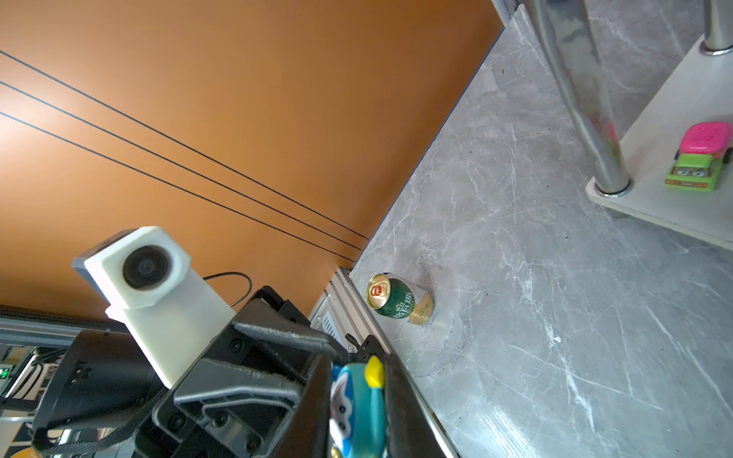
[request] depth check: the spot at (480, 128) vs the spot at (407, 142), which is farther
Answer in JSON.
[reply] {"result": "spot at (407, 142)"}
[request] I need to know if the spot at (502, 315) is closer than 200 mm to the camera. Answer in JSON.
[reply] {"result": false}
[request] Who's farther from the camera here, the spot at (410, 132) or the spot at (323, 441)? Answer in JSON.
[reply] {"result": "spot at (410, 132)"}
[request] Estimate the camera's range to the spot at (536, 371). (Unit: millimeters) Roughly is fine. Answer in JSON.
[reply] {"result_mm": 324}
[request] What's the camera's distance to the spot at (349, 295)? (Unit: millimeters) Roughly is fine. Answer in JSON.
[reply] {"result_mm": 637}
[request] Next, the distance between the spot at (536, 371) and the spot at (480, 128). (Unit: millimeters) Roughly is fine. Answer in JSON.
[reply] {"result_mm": 409}
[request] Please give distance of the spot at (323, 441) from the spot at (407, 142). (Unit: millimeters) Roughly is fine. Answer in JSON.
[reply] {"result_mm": 630}
